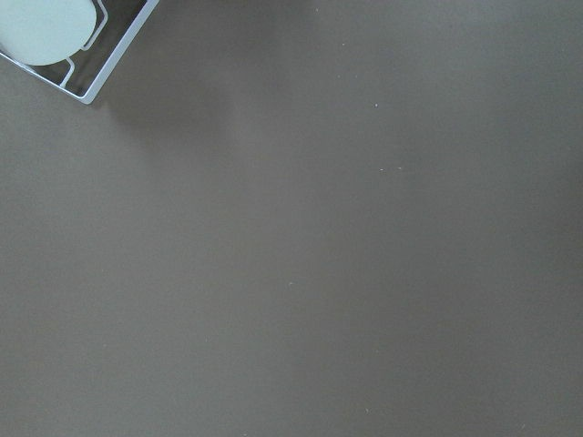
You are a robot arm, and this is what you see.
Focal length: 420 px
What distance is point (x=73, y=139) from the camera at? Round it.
41cm
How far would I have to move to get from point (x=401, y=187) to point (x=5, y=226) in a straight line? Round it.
38cm
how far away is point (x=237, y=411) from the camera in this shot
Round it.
38cm
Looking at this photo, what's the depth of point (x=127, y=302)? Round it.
39cm
